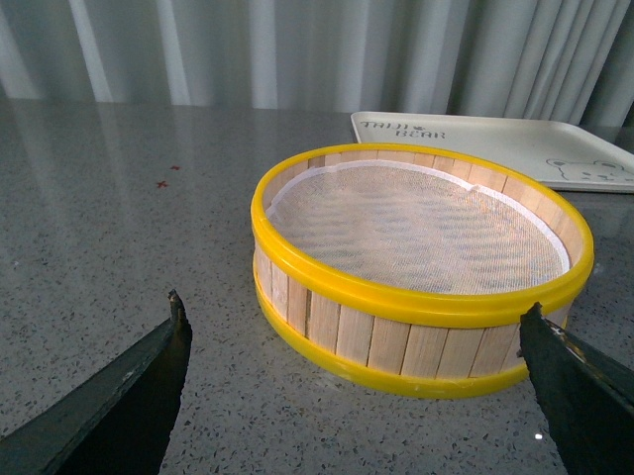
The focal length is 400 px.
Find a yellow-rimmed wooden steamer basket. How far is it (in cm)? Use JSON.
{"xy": [403, 340], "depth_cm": 18.9}
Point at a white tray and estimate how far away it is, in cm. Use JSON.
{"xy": [562, 155], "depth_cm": 57.1}
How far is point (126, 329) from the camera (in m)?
0.240
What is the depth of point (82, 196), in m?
0.394
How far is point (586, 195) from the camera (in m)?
0.453
